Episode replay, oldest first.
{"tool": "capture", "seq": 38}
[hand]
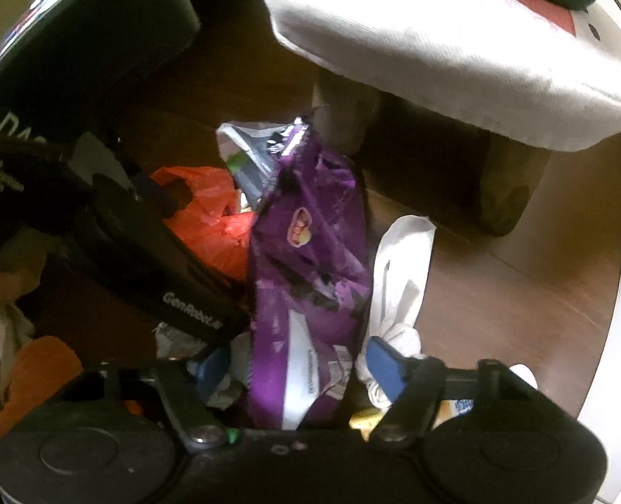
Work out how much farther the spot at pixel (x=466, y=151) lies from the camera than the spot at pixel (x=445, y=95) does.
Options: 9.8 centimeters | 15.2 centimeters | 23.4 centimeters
15.2 centimeters
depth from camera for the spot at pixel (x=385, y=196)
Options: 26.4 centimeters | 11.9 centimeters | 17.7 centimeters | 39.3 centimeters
26.4 centimeters
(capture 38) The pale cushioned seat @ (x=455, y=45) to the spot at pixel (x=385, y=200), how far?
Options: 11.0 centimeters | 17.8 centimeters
17.8 centimeters
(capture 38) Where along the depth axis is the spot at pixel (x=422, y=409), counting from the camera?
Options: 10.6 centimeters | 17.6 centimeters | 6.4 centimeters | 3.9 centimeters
6.4 centimeters
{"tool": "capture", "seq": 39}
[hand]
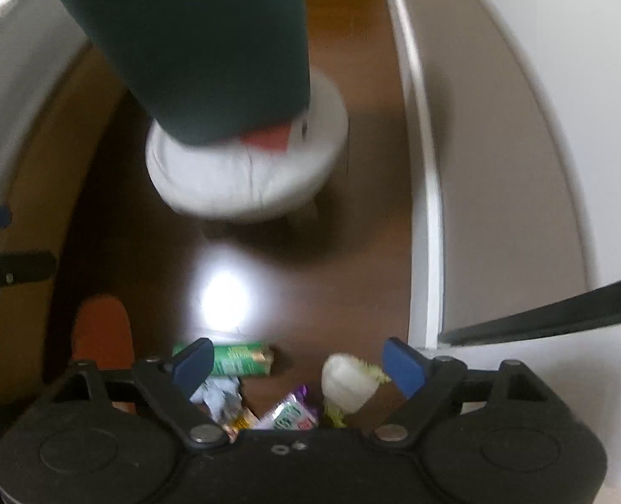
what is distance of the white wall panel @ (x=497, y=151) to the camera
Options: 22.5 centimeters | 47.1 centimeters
22.5 centimeters
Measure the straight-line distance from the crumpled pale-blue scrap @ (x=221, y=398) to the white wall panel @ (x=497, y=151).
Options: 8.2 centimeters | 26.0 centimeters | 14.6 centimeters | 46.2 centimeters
46.2 centimeters
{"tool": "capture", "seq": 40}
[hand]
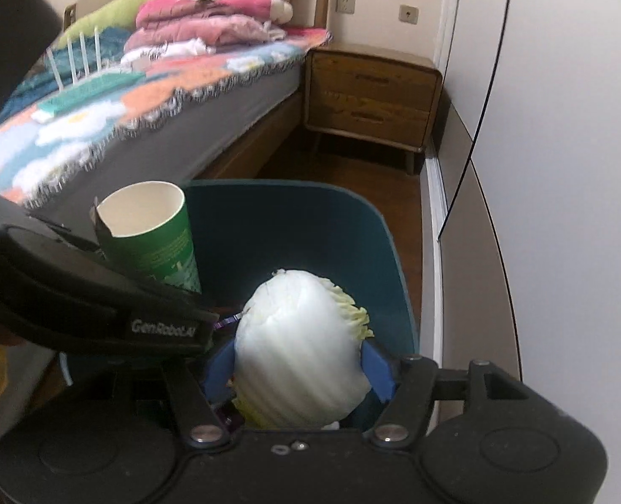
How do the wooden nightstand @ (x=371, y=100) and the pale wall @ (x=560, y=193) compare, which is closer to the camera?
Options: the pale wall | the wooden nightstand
the pale wall
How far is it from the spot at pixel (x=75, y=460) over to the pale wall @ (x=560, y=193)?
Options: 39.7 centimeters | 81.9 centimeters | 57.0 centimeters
39.7 centimeters
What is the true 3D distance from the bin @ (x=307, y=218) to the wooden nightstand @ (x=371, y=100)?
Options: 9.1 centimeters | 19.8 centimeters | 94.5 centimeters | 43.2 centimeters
94.5 centimeters
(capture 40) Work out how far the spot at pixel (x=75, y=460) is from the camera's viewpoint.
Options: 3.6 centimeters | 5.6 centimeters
3.6 centimeters
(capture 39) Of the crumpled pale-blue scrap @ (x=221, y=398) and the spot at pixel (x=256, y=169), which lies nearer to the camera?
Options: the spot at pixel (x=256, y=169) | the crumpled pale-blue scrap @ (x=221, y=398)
the spot at pixel (x=256, y=169)
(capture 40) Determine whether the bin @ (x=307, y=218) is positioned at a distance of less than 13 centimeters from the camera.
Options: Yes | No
No
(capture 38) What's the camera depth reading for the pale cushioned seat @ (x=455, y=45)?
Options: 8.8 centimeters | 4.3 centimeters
8.8 centimeters
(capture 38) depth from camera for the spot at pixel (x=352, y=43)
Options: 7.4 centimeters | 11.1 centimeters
11.1 centimeters
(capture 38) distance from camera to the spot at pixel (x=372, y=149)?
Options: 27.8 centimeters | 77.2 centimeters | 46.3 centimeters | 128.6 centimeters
27.8 centimeters
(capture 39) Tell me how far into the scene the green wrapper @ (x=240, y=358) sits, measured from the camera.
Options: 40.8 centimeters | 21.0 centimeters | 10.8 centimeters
40.8 centimeters
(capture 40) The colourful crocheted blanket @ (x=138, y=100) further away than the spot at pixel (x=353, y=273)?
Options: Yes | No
Yes
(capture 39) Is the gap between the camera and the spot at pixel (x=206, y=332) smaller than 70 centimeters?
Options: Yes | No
Yes
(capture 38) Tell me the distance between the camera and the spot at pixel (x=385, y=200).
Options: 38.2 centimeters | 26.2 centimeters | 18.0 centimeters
26.2 centimeters
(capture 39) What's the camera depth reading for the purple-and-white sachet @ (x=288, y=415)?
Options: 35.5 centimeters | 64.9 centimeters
35.5 centimeters
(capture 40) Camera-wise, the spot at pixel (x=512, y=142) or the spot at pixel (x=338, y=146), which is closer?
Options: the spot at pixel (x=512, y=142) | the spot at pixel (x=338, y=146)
the spot at pixel (x=512, y=142)
